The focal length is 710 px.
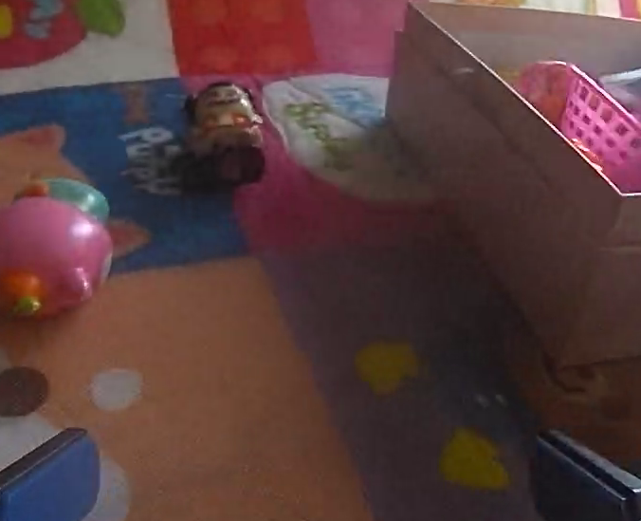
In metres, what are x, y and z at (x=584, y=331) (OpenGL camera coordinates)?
(0.088, -0.024, -0.226)

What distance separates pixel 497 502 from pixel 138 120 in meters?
0.27

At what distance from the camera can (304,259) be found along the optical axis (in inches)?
10.86

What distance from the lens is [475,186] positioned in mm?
290

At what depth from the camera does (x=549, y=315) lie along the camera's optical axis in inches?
9.39

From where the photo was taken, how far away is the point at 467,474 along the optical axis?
0.645ft

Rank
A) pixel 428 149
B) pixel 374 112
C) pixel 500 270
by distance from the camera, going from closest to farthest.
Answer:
1. pixel 500 270
2. pixel 428 149
3. pixel 374 112

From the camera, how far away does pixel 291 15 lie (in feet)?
1.58

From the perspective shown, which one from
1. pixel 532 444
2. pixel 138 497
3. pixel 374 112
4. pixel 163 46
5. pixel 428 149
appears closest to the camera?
pixel 138 497

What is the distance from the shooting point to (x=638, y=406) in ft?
0.73

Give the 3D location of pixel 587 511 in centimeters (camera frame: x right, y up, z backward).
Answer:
(4.7, -4.4, -11.2)

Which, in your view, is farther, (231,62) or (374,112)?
(231,62)

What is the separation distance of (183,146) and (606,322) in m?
0.22

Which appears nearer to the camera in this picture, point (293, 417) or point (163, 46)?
point (293, 417)

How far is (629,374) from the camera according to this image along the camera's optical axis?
23.6 cm

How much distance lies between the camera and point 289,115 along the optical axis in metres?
0.38

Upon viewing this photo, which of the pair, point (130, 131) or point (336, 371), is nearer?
point (336, 371)

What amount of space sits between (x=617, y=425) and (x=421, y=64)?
7.62 inches

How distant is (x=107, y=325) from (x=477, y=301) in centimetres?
13.5

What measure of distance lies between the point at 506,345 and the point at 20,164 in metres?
0.24

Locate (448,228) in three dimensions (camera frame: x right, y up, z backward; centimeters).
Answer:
(5.5, 1.4, -30.3)

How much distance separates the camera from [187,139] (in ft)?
1.14

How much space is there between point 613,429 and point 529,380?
3.4 centimetres
